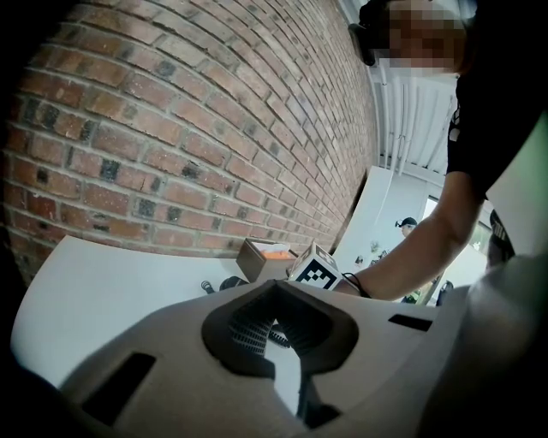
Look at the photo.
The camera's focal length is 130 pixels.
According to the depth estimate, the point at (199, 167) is 279 mm from the camera.
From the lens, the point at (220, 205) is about 358 mm away.
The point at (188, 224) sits 312 mm from the camera.
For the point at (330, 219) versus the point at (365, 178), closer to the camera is the point at (330, 219).
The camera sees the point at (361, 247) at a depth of 1236 mm.
